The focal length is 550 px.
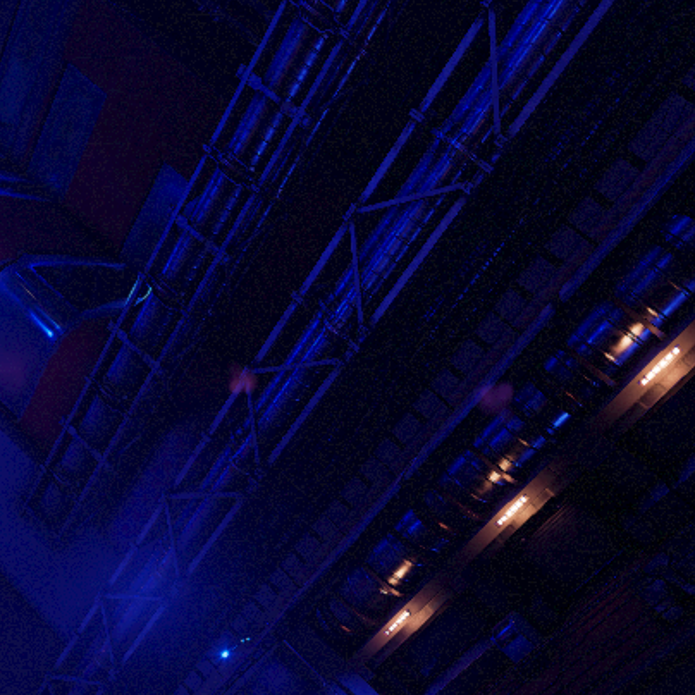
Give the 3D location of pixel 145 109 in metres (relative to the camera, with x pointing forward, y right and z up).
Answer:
(30.96, -10.94, 12.74)

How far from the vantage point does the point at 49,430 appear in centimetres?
2582

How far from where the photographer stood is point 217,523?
17.6 m

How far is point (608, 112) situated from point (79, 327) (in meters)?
22.5

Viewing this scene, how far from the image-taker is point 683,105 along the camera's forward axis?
11.9 m

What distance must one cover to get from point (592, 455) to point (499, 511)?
2766mm

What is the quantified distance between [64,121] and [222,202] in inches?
823

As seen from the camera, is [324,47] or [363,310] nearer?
[363,310]

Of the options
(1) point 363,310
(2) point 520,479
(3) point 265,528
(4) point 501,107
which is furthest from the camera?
(3) point 265,528

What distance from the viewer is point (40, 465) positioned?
75.8 feet

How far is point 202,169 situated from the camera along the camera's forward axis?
61.0ft

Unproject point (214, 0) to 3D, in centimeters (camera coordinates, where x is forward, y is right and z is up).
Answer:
(2358, -541, 1396)

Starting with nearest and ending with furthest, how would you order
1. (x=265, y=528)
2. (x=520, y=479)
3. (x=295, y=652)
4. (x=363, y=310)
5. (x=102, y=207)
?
(x=363, y=310), (x=520, y=479), (x=295, y=652), (x=265, y=528), (x=102, y=207)

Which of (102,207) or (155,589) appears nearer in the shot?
(155,589)

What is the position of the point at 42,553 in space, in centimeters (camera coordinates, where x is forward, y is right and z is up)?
(2354, -1336, -907)

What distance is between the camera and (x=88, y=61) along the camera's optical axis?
32.0m

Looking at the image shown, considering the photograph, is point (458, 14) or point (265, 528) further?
point (458, 14)

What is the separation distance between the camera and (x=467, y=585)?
48.3 feet

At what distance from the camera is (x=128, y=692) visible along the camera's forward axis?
67.4 feet

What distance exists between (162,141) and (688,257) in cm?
2710

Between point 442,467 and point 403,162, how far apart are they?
2587cm

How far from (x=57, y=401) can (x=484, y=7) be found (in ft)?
76.0

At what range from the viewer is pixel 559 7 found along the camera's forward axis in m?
11.3
